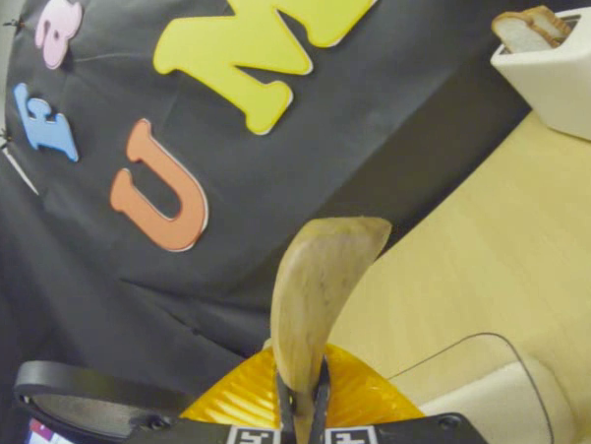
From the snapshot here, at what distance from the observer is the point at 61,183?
2.745 feet

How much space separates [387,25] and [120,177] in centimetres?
71.3

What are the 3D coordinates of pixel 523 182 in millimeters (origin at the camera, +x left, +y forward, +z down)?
(-350, 404, -70)

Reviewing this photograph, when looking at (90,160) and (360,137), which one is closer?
(360,137)

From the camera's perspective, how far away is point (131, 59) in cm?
54.2

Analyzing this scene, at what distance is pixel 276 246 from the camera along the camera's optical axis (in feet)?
2.34

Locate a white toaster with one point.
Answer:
(583,82)

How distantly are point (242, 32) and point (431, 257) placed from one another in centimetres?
53.9

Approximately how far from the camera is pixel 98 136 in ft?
2.26

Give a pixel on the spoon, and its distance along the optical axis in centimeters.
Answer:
[318, 288], 9.8 centimeters

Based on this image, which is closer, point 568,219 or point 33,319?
point 568,219

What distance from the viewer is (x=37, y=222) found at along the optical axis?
2.869 ft

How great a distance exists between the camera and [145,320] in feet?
3.07

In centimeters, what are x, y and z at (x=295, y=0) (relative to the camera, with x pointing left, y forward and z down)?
(0.0, 39.3, -39.1)

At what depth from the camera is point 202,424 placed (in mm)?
69

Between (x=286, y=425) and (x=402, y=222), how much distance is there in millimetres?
600

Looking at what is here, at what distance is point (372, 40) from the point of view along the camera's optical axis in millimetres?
413

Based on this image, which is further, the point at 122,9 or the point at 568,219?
the point at 122,9

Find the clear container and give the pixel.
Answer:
(490,402)

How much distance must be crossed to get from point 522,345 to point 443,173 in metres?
0.38

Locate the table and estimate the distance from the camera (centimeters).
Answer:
(559, 234), 29.7 centimeters
